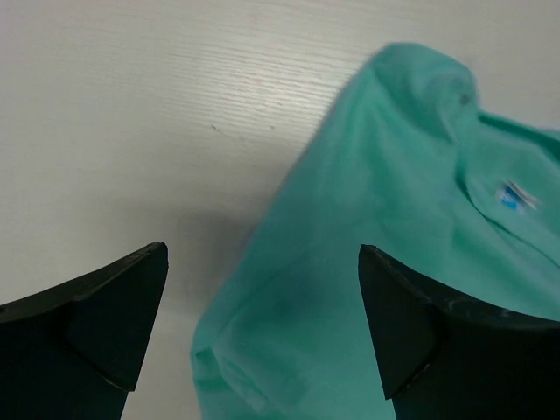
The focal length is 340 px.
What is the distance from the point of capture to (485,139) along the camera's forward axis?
0.213 m

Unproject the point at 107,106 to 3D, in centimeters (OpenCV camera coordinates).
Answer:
(-10.6, -6.8, 21.8)

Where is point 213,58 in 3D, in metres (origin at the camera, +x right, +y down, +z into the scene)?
(-0.037, -0.096, 0.211)

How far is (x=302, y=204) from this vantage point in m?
0.220

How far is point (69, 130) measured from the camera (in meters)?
0.221

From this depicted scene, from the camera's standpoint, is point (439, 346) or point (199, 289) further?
point (199, 289)

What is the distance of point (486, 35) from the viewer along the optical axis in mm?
208

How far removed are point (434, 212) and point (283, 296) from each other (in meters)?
0.112

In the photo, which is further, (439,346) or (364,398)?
(364,398)

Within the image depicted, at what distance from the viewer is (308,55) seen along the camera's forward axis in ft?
0.690

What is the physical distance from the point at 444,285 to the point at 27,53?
0.261m

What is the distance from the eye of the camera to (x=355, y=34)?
0.681 ft

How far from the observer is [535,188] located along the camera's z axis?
0.713ft

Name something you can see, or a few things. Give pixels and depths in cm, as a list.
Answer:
- cloth (376, 227): 22.2 cm

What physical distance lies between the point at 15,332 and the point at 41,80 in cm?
20.9

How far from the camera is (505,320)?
0.224ft

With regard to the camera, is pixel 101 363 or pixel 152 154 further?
pixel 152 154

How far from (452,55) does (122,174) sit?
224 millimetres
